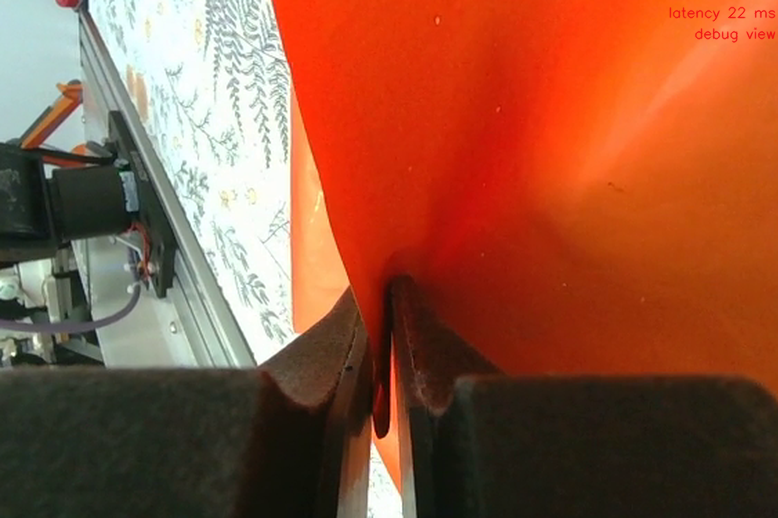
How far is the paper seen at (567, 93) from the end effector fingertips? about 6.8 centimeters
